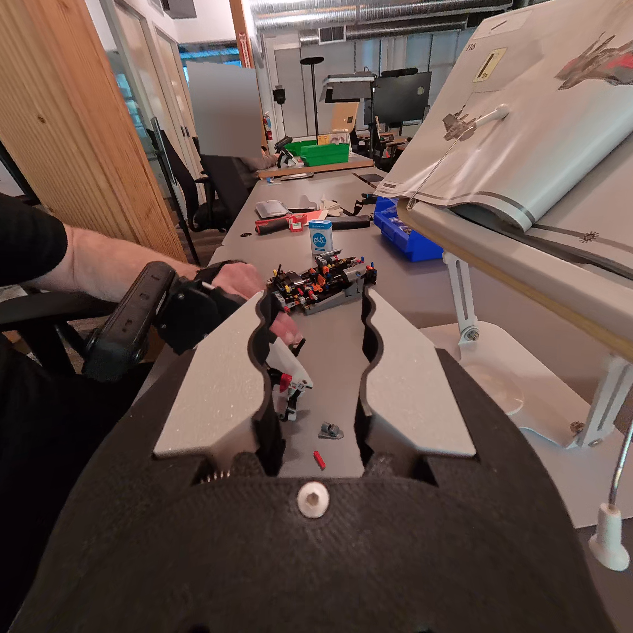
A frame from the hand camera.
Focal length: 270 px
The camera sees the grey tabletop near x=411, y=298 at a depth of 0.437 m.
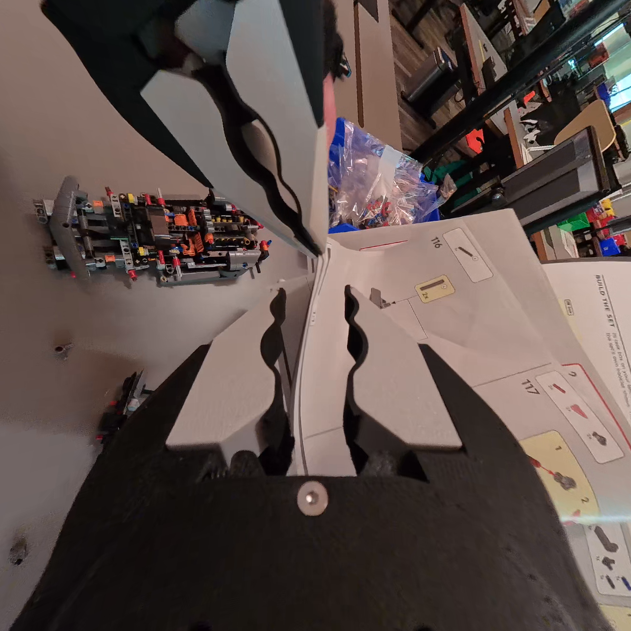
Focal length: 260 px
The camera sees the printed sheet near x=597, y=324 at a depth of 0.210 m.
